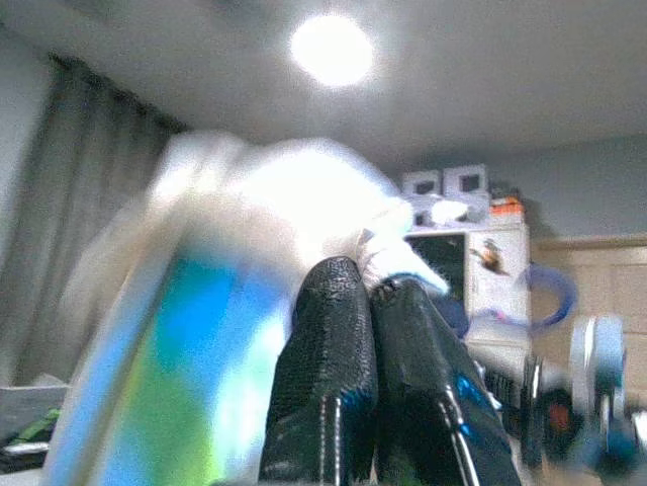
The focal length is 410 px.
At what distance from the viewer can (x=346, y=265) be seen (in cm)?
8.3

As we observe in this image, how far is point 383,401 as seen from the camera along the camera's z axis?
61 mm

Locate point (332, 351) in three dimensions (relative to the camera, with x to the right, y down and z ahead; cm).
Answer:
(0.1, 1.6, 6.2)

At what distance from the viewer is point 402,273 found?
0.280 feet

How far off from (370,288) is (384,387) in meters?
0.026

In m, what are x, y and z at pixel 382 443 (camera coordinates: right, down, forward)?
(0.008, 0.030, 0.061)

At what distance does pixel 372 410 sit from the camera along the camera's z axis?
0.197 ft

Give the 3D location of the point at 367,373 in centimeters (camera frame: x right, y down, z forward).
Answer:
(0.6, 1.9, 6.1)

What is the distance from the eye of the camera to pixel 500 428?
58 mm

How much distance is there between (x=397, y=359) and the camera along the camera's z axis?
63 mm

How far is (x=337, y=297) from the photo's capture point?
0.236 feet

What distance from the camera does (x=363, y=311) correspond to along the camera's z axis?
72 millimetres

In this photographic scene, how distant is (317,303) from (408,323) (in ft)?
0.052

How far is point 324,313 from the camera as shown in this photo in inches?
2.70
